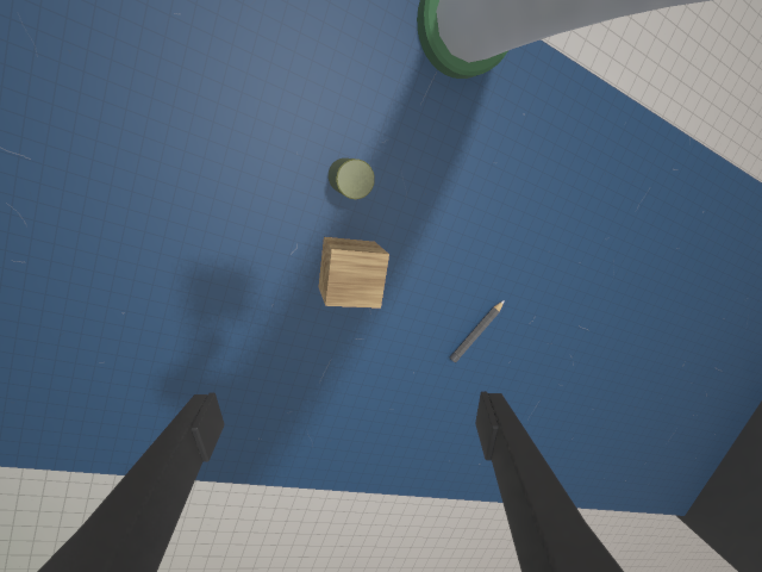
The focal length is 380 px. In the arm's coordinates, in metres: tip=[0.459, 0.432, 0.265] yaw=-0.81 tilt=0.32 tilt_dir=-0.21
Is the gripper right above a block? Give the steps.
Block: pixel (353, 273)
Where the gripper would land: (295, 236)
Error right in the image ≈ 0.045 m
Error up in the image ≈ -0.025 m
Image right, in the arm's axes = (cos(yaw), sin(yaw)) = (cos(-0.81), sin(-0.81)) = (0.689, -0.724)
Image up, in the arm's axes = (-sin(yaw), cos(yaw)) = (0.724, 0.689)
Move = error right · image right + error up · image up = 0.045 · (0.689, -0.724) + (-0.025) · (0.724, 0.689) = (0.013, -0.050) m
New position = tip + move = (0.459, 0.432) + (0.013, -0.050) = (0.472, 0.382) m
Length of the move = √(0.013² + (-0.050)²) = 0.052 m
Lined up (within 0.02 m)? 0.052 ≥ 0.02, so no
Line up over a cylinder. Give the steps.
Cylinder: pixel (351, 178)
Where the gripper would land: (295, 236)
Error right in the image ≈ 0.047 m
Error up in the image ≈ 0.057 m
Image right, in the arm's axes = (cos(yaw), sin(yaw)) = (cos(-0.81), sin(-0.81)) = (0.689, -0.724)
Image up, in the arm's axes = (-sin(yaw), cos(yaw)) = (0.724, 0.689)
Move = error right · image right + error up · image up = 0.047 · (0.689, -0.724) + 0.057 · (0.724, 0.689) = (0.074, 0.005) m
New position = tip + move = (0.459, 0.432) + (0.074, 0.005) = (0.533, 0.437) m
Length of the move = √(0.074² + 0.005²) = 0.074 m
Lined up before the move (within 0.02 m)? 0.074 ≥ 0.02, so no
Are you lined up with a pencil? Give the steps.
Pencil: pixel (475, 333)
Where the gripper would land: (295, 236)
Error right in the image ≈ 0.199 m
Error up in the image ≈ -0.126 m
Image right, in the arm's axes = (cos(yaw), sin(yaw)) = (cos(-0.81), sin(-0.81)) = (0.689, -0.724)
Image up, in the arm's axes = (-sin(yaw), cos(yaw)) = (0.724, 0.689)
Move = error right · image right + error up · image up = 0.199 · (0.689, -0.724) + (-0.126) · (0.724, 0.689) = (0.046, -0.231) m
New position = tip + move = (0.459, 0.432) + (0.046, -0.231) = (0.505, 0.201) m
Length of the move = √(0.046² + (-0.231)²) = 0.236 m
Lined up (within 0.02 m)? 0.236 ≥ 0.02, so no
